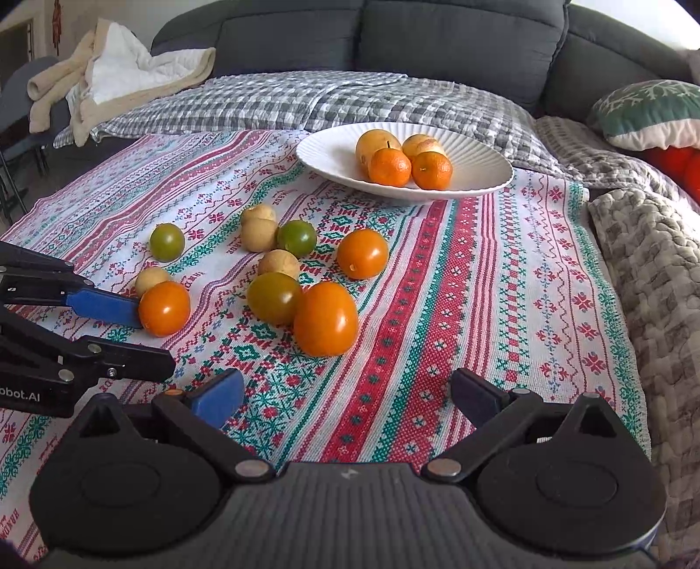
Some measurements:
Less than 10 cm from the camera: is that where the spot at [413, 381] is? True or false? false
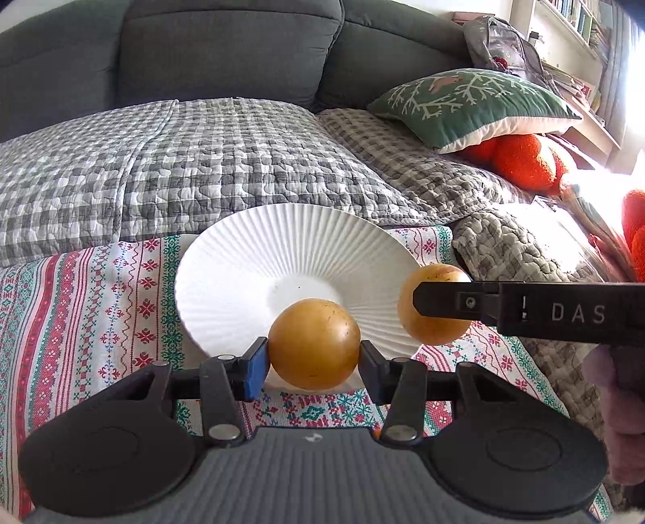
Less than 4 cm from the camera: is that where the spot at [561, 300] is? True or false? false
